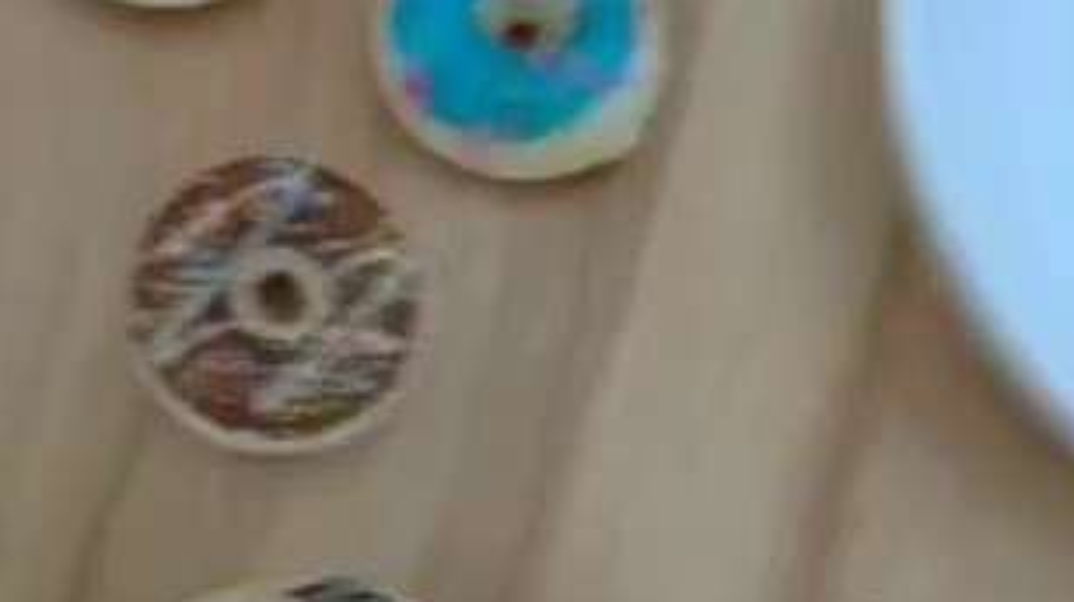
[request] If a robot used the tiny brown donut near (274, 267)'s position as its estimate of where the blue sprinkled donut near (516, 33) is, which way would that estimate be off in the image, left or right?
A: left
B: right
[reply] A
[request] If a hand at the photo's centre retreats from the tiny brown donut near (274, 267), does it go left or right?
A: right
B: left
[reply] A
